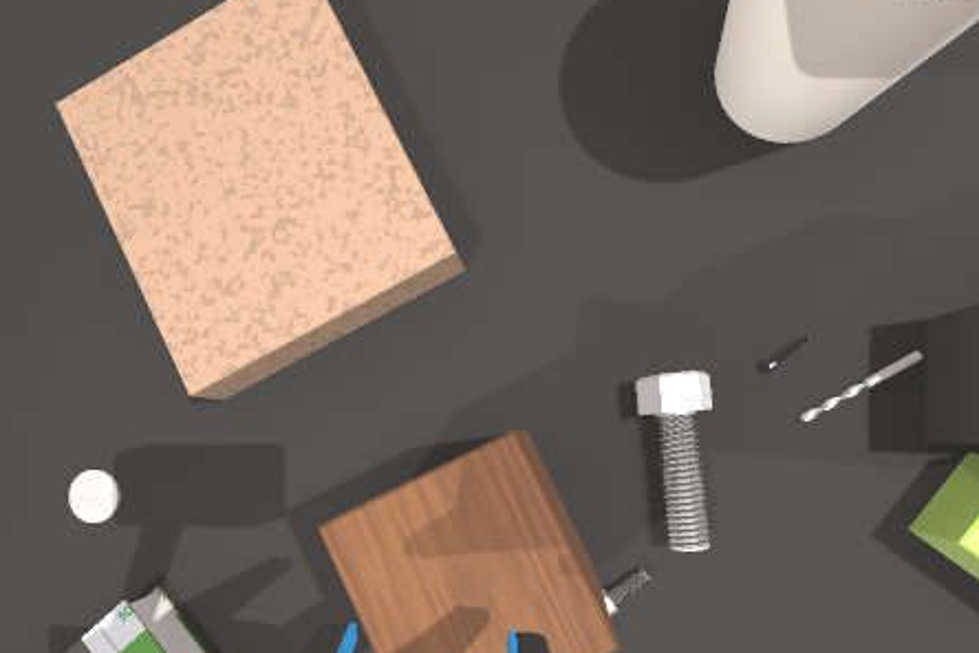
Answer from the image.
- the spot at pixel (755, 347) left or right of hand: right
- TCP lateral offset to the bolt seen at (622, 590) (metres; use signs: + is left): -0.07
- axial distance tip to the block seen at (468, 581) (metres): 0.03
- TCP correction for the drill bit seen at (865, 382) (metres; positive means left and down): (-0.16, -0.04)
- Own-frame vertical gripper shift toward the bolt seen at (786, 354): up
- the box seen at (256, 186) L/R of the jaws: left
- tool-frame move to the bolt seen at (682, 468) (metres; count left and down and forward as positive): (-0.09, -0.01, +0.10)
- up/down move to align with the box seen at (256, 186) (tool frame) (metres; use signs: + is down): -0.12
